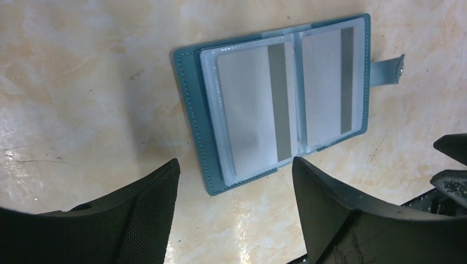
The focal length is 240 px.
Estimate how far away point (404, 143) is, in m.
0.269
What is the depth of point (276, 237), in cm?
22.2
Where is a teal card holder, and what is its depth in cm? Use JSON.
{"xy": [276, 93], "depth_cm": 16.6}
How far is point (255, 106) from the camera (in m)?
0.165
